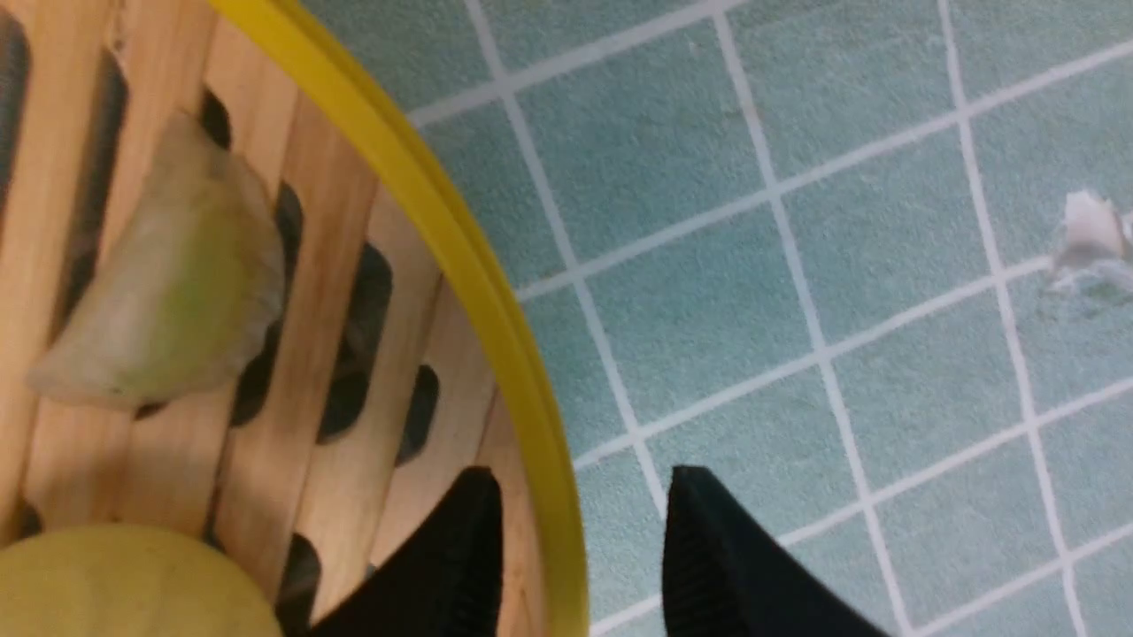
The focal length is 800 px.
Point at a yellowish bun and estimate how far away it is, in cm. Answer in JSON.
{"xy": [115, 584], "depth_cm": 11.0}
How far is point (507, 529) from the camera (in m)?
0.147
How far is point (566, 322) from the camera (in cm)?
16.9
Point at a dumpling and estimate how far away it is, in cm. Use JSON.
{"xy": [167, 291], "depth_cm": 11.3}
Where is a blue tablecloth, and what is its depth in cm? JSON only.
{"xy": [709, 310], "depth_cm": 17.5}
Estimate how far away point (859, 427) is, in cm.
18.8
